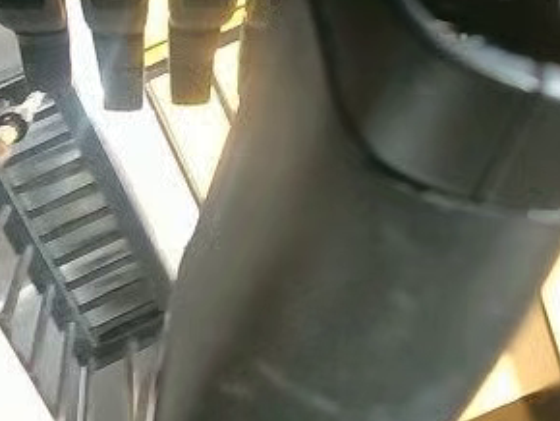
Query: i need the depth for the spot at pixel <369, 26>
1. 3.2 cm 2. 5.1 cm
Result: 2.
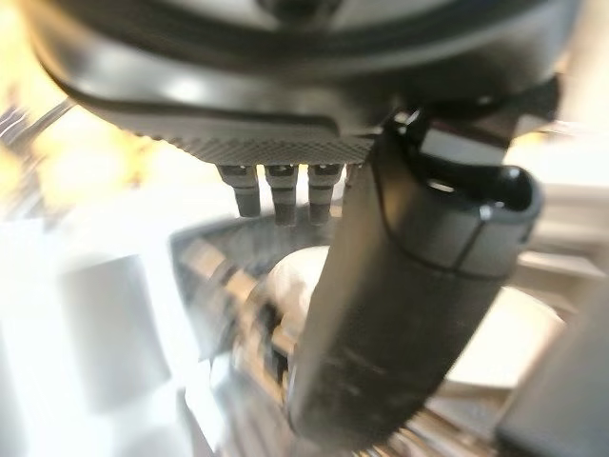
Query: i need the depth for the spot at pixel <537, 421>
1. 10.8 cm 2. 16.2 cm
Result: 1.
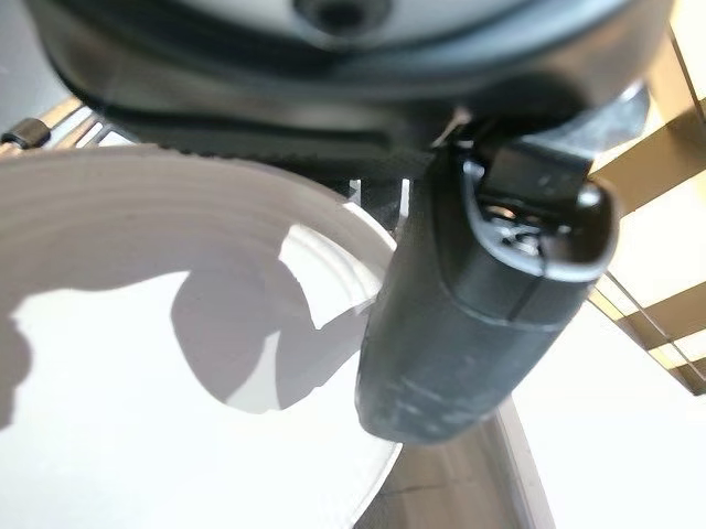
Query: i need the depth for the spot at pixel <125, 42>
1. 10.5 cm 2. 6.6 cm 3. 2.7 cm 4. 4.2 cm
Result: 4.
